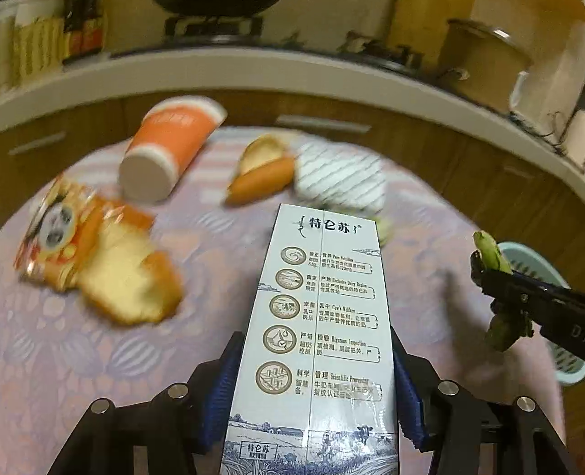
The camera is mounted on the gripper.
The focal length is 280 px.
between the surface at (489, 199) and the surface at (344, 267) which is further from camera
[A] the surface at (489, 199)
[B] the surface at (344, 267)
[A] the surface at (489, 199)
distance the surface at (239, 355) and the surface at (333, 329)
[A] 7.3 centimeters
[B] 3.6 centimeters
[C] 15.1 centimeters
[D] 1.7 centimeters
[B] 3.6 centimeters
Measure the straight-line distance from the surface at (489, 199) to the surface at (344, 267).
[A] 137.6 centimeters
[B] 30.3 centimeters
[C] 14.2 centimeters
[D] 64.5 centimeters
[D] 64.5 centimeters
